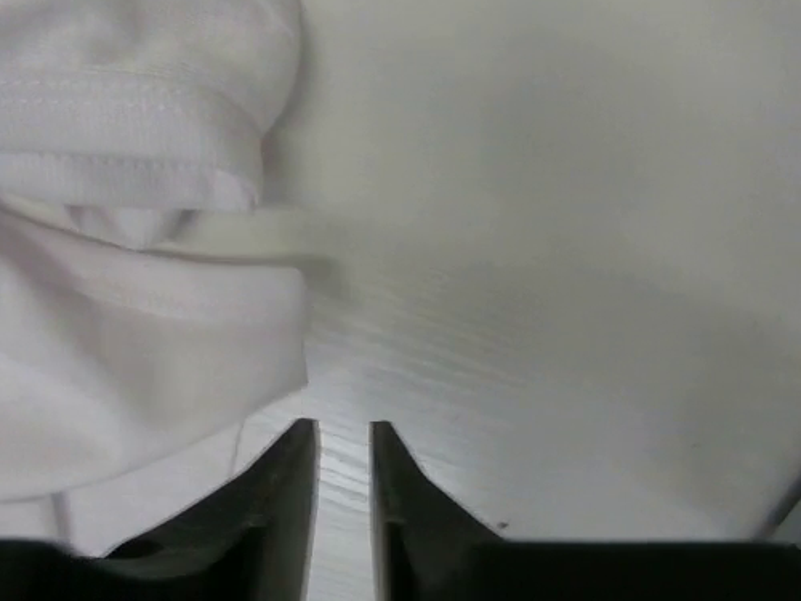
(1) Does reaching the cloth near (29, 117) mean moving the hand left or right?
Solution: Left
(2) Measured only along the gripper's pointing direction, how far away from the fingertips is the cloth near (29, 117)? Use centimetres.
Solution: 5.5 cm
